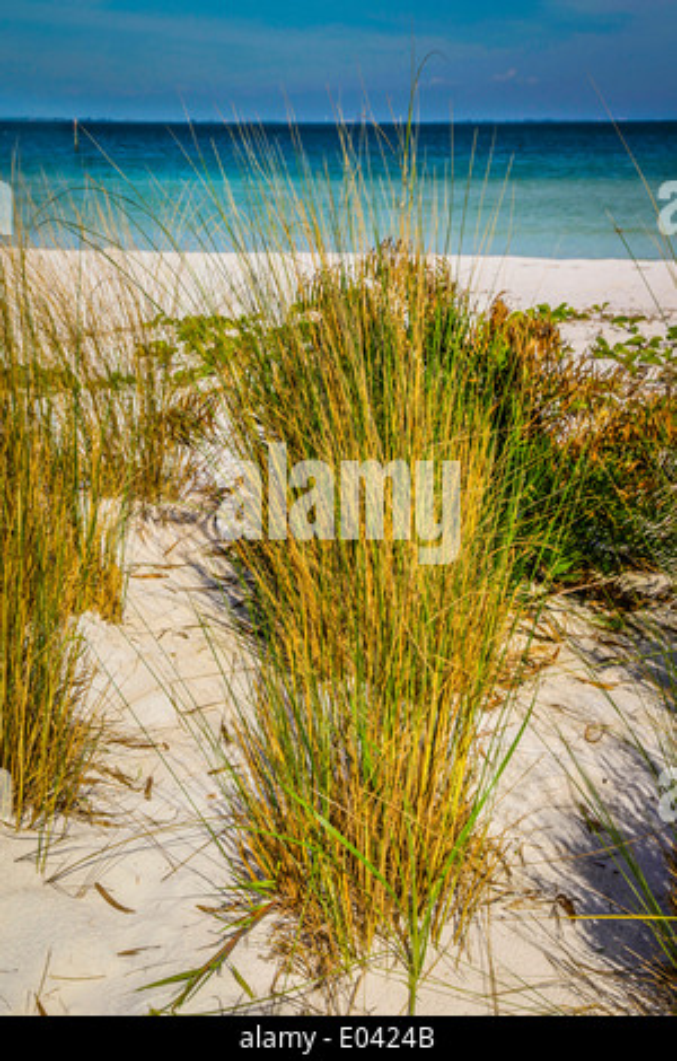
1. Estimate the distance from the camera to the dune grass clump at (373, 610).
approximately 116.3 cm
